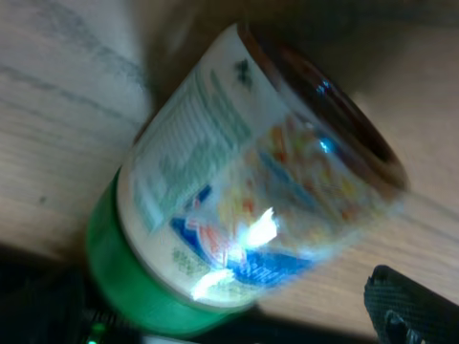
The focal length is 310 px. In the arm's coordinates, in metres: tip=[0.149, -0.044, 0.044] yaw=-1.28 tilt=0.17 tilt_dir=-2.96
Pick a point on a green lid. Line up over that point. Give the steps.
Green lid: at (134, 291)
Going straight down, the gripper lands at: (219, 282)
Error right in the image ≈ -0.024 m
Error up in the image ≈ 0.004 m
Image right, in the arm's axes = (cos(yaw), sin(yaw)) = (cos(-1.28), sin(-1.28)) = (0.287, -0.958)
Image up, in the arm's axes = (-sin(yaw), cos(yaw)) = (0.958, 0.287)
Move = error right * image right + error up * image up = -0.024 * (0.287, -0.958) + 0.004 * (0.958, 0.287) = (-0.003, 0.024) m
Goal = tip + move = (0.149, -0.044) + (-0.003, 0.024) = (0.146, -0.020) m
Distance to move = sqrt((-0.003)^2 + 0.024^2) = 0.024 m
Lined up already (within 0.02 m)? 0.024 >= 0.02, so no
